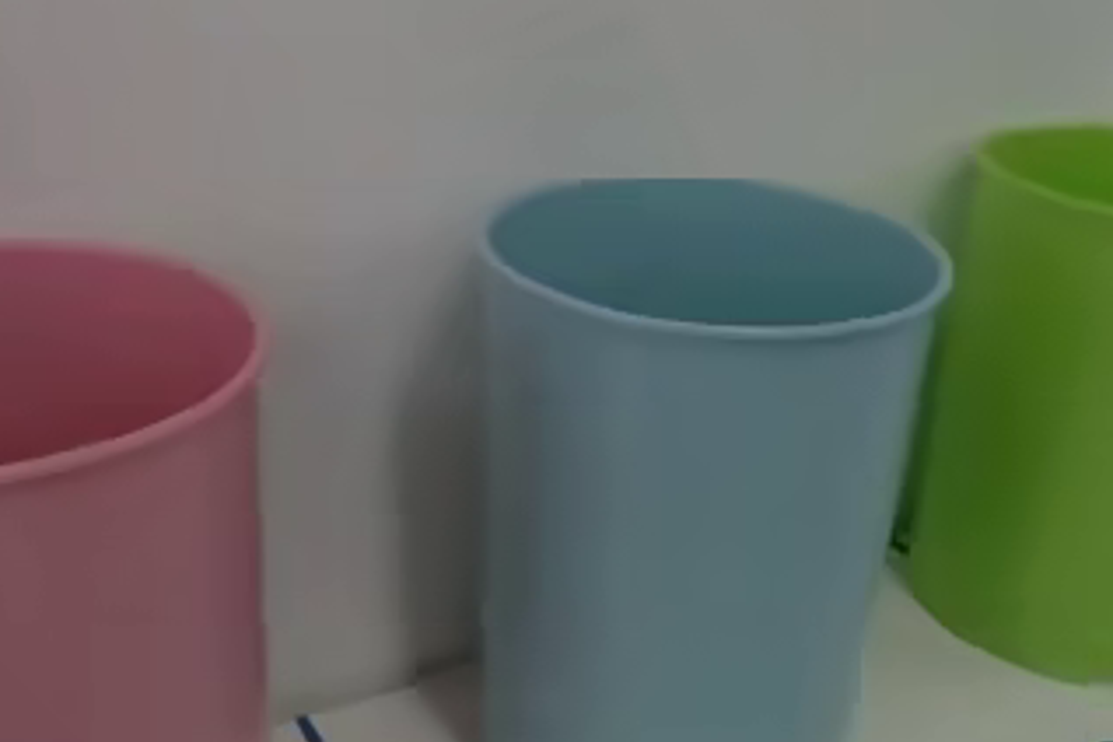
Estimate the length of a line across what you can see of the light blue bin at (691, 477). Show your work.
True span: about 14.5 cm
Edges: (488, 525), (890, 525)
Span in the image = 890 - 488 = 402 px
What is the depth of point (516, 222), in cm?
51.2
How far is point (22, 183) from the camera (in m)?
0.45
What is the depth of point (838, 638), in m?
0.50
